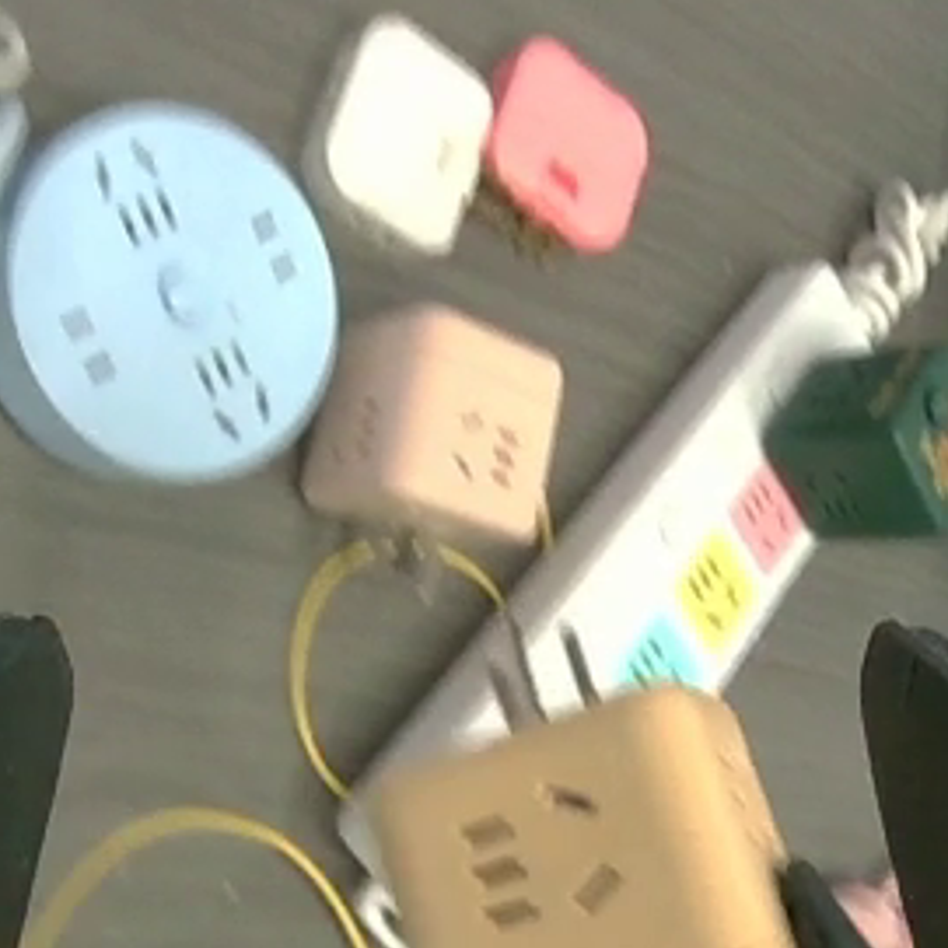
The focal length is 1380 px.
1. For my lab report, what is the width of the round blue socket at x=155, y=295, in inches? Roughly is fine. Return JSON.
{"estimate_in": 4}
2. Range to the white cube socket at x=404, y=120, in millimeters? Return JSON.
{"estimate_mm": 440}
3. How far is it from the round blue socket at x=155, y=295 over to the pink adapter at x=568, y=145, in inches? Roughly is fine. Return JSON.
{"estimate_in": 7}
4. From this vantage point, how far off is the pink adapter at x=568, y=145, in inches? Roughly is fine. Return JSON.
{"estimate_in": 19}
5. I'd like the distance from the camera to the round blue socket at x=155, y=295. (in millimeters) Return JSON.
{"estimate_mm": 366}
